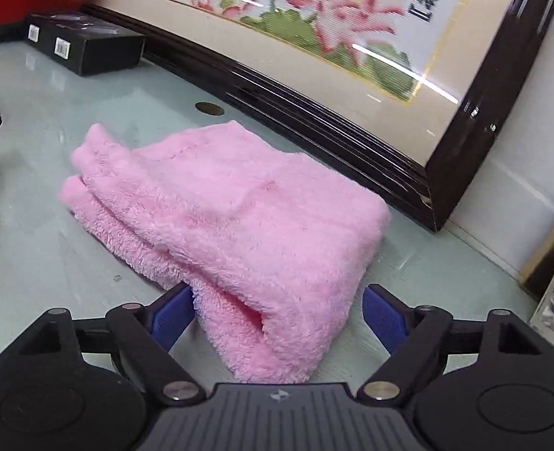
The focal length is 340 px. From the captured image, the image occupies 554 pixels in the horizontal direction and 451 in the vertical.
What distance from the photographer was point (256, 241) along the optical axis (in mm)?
169

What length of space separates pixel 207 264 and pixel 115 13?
0.523 m

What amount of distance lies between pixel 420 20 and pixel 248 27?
7.77 inches

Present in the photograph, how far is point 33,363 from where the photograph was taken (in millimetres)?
55

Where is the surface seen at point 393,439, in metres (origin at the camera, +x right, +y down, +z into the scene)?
(0.018, 0.034, 0.044)

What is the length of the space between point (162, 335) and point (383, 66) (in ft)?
1.035

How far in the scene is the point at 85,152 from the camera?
159 mm

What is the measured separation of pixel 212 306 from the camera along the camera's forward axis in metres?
0.139

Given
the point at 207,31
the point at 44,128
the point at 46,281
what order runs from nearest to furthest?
the point at 46,281 → the point at 44,128 → the point at 207,31

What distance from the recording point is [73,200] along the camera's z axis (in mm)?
166

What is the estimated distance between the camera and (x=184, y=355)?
143mm

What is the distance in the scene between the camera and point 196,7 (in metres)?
0.376

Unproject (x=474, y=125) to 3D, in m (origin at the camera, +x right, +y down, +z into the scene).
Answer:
(0.185, -0.092, 0.270)

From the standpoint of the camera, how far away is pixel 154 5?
0.402 meters

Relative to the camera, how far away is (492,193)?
1.109 feet

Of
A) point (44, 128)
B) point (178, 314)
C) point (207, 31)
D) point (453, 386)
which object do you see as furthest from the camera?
point (207, 31)

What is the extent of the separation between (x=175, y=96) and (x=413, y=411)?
1.243 ft

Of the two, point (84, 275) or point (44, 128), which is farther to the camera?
point (44, 128)

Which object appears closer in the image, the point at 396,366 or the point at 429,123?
the point at 396,366

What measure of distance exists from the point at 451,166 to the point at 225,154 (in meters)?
0.208

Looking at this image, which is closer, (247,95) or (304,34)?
(304,34)

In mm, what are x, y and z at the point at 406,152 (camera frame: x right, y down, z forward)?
(128, -71, 312)

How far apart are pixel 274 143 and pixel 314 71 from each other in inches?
3.57
